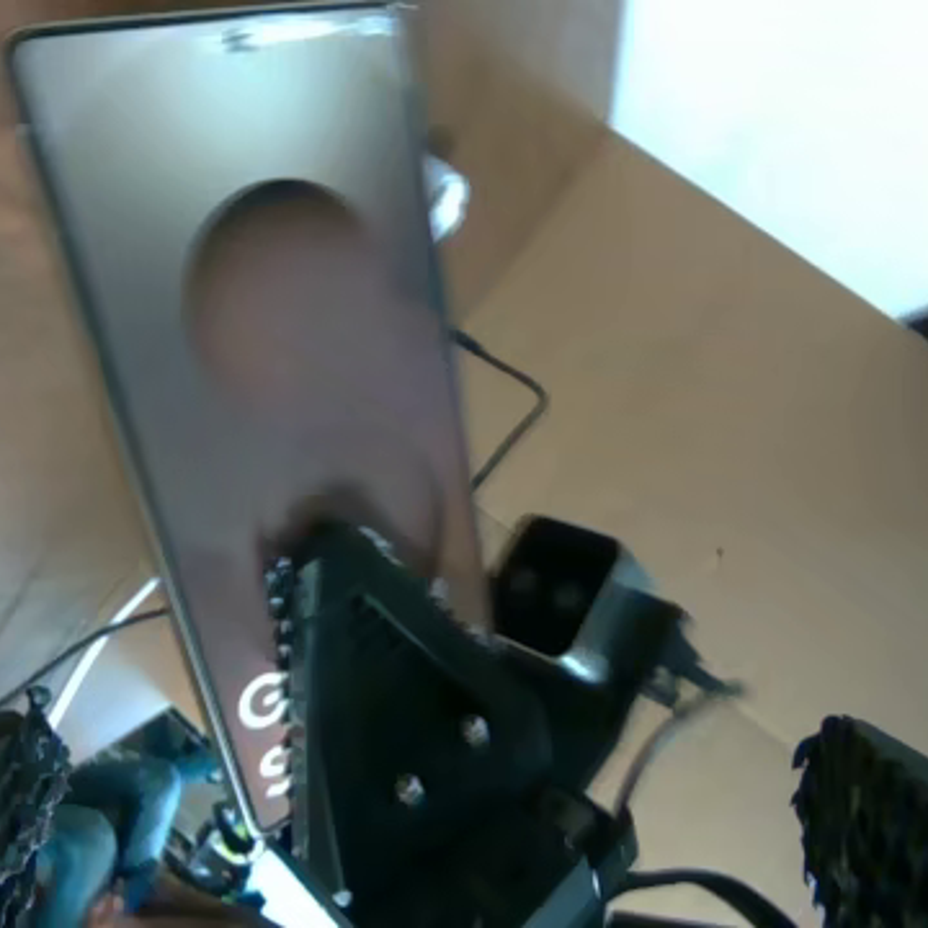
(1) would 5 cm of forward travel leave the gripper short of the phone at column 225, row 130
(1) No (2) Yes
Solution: 2
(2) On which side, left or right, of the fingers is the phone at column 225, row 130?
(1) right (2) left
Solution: 2
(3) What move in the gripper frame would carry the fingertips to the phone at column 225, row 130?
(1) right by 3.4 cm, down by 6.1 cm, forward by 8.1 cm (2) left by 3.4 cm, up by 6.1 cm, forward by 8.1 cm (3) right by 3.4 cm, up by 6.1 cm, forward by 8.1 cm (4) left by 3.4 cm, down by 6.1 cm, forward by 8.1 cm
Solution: 2
